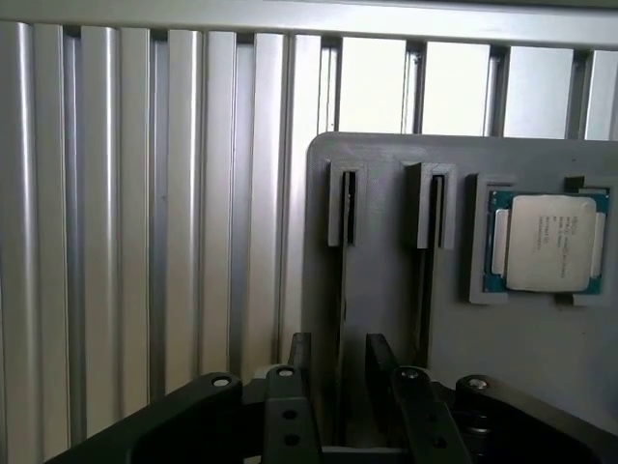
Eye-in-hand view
Depth estimate for the processor at (546, 243), please. No need to be exact.
Answer: I'd say 0.16 meters.
Calculate the distance from the holder at (541, 359) to the ram at (345, 280). No need to be exact.
Answer: ~0.10 meters
Estimate how far from the lens the holder at (541, 359) is. No need to be exact.
Answer: It's about 0.18 meters away.
How much further from the lens than point (384, 341) is the ram at (345, 280)? No need to be exact.
Answer: Estimated 0.03 meters.
Let me know how far beyond point (273, 409) point (164, 49) sits along the viewing direction. No need to be exact.
Answer: By about 0.09 meters.
How far is point (164, 49) to the processor at (546, 243)? No need to be exact.
Answer: Best guess: 0.19 meters.
Give the depth of point (203, 232) relative to the camera. No need to be exact.
Answer: Around 0.18 meters.
Could you tell me how far apart point (489, 293) and point (273, 409) really are? No need to be exact.
Answer: Close to 0.12 meters.
